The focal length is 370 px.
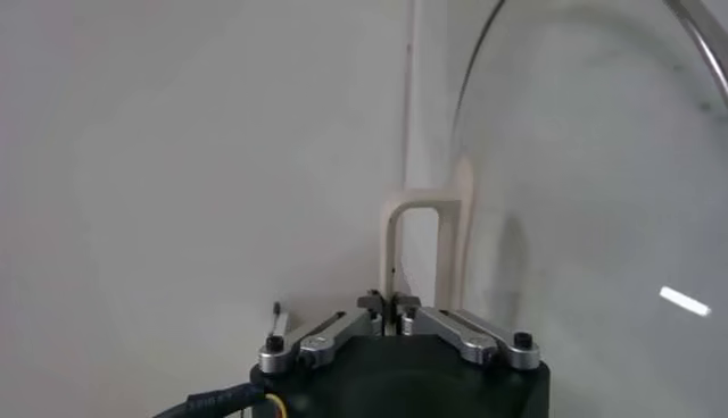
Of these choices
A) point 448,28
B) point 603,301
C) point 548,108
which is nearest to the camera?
point 603,301

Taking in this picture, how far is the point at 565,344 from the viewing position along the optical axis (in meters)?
0.18

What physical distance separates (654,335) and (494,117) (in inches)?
6.41

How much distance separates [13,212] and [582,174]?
0.75m

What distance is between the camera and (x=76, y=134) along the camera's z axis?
0.53 metres

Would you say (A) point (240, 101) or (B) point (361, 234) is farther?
(B) point (361, 234)

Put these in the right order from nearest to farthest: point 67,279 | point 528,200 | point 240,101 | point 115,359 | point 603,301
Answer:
point 603,301 < point 528,200 < point 240,101 < point 67,279 < point 115,359

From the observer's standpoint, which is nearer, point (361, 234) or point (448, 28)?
point (448, 28)

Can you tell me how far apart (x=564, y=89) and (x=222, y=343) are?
0.68m

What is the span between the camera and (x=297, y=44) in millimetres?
516

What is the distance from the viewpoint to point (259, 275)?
0.63 m

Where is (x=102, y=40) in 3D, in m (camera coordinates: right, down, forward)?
(-0.355, -0.231, 0.495)

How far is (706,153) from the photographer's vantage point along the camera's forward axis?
0.364 ft

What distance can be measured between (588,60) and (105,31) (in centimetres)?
58.2

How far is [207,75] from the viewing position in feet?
1.71

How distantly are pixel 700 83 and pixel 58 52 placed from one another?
66.4 cm

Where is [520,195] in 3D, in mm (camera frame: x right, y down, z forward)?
(91, -10, 221)

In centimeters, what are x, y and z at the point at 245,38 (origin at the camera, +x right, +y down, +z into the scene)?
(-16.8, -23.9, 50.9)

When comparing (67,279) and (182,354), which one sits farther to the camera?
(182,354)

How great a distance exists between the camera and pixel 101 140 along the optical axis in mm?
540

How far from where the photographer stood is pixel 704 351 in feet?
0.37

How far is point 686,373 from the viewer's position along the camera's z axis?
11.9cm

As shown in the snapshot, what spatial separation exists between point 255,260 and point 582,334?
0.54m
